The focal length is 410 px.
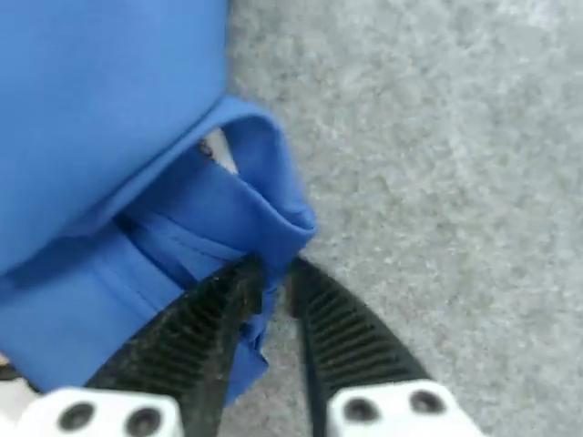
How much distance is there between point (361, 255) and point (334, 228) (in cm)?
1.1

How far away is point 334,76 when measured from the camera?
0.097m

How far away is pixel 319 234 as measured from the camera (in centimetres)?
11.5

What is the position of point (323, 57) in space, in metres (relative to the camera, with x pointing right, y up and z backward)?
(0.009, 0.036, -0.096)

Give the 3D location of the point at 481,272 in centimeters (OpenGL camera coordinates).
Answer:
(5.6, -1.7, -11.9)

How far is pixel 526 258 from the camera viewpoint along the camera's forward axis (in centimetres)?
11.6

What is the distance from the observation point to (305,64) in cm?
9.7

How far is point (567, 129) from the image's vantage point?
10.2 centimetres

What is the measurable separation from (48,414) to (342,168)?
0.263ft

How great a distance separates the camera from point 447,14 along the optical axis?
92mm

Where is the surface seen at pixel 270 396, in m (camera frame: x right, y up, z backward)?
(-0.006, -0.061, -0.139)

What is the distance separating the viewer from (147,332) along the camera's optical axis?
0.094 m

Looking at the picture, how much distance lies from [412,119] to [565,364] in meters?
0.097

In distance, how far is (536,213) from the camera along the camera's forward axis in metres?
0.111

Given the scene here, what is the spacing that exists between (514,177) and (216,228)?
0.079m

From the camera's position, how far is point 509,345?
0.129 m

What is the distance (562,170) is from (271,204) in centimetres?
7.5

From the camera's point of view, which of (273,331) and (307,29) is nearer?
(307,29)

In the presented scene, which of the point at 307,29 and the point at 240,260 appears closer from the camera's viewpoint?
the point at 307,29

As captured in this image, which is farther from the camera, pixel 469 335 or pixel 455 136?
pixel 469 335

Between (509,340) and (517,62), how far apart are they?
3.25 inches
